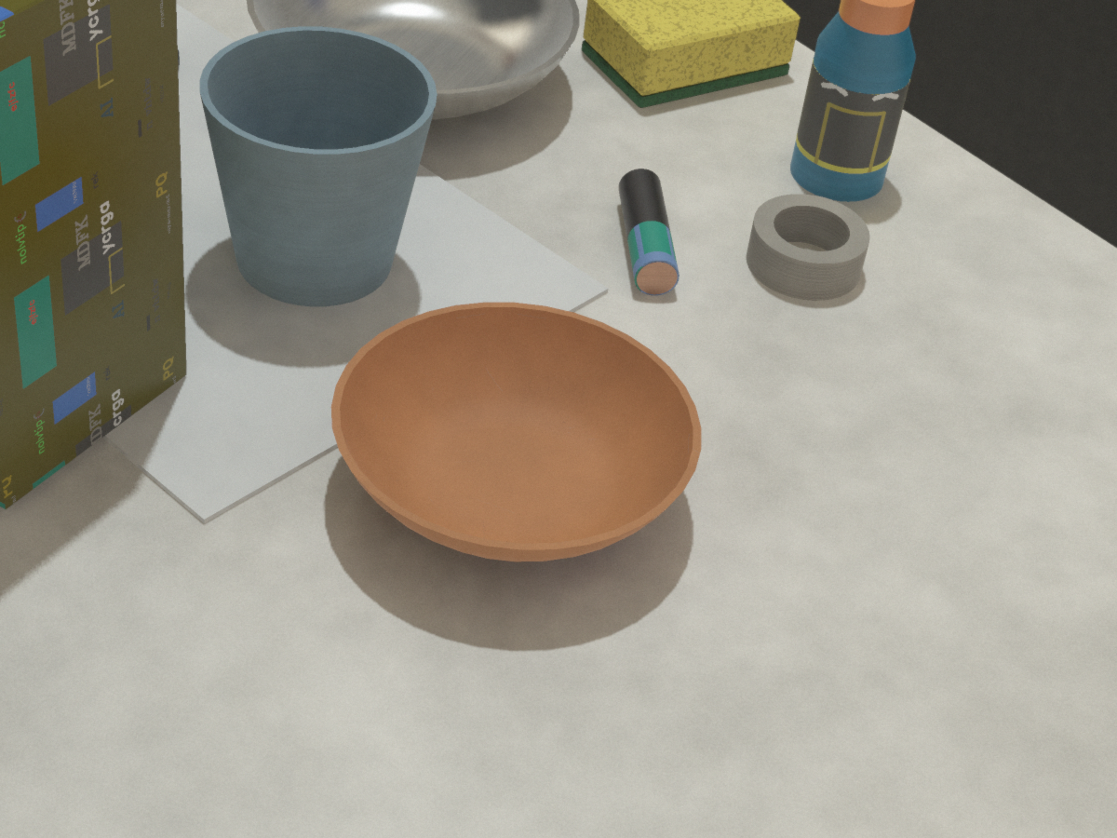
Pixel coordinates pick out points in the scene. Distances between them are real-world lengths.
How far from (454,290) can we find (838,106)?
0.187 m

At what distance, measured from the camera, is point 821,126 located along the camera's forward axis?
847 millimetres

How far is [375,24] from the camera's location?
0.925m

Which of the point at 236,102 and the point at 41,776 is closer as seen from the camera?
the point at 41,776

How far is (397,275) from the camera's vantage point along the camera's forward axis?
0.790 meters

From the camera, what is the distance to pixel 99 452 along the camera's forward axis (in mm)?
698

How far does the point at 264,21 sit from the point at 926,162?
306 mm

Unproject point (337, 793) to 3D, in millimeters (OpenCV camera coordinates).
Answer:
(-67, 114, 597)

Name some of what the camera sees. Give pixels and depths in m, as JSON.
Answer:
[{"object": "sponge", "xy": [688, 45], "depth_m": 0.894}, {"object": "bowl", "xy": [516, 429], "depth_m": 0.721}]

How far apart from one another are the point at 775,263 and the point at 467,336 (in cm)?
14.8

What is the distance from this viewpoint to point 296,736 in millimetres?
612

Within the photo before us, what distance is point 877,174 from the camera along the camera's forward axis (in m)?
0.863

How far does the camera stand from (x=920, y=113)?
237.5 cm

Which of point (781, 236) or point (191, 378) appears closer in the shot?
point (191, 378)

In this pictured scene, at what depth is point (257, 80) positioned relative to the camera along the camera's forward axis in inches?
30.29

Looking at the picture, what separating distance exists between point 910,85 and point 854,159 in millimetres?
1629

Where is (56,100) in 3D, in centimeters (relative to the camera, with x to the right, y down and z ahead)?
(-15.3, -9.7, 59.8)

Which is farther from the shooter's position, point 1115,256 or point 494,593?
point 1115,256
